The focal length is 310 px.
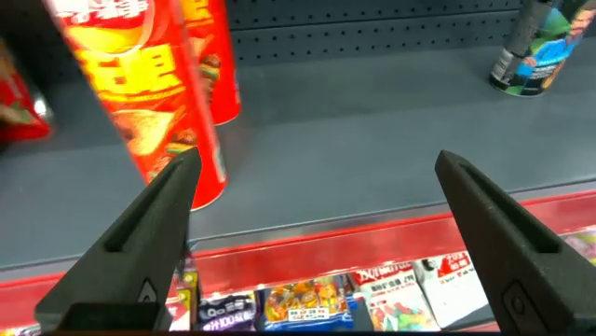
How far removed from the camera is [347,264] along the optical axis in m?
0.259

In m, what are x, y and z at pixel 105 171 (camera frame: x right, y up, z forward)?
(-0.188, 0.000, 0.298)

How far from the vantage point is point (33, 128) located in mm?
337

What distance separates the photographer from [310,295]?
1.965ft

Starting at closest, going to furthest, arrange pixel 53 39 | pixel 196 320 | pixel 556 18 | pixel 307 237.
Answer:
1. pixel 307 237
2. pixel 556 18
3. pixel 53 39
4. pixel 196 320

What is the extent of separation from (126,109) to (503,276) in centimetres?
20.8

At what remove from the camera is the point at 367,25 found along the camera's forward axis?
0.452m

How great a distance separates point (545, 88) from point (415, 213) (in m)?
0.287

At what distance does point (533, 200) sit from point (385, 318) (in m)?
0.411

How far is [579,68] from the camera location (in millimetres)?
453

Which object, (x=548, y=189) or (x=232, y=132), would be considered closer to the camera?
(x=548, y=189)

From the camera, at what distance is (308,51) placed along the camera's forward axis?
466mm

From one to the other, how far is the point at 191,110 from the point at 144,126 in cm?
3.1

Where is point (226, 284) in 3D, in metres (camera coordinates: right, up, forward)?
(-0.057, -0.090, 0.244)

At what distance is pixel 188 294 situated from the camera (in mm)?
595

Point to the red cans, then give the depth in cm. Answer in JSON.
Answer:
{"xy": [177, 94], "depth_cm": 19.5}

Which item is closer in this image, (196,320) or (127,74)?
(127,74)

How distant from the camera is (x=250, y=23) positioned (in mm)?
425
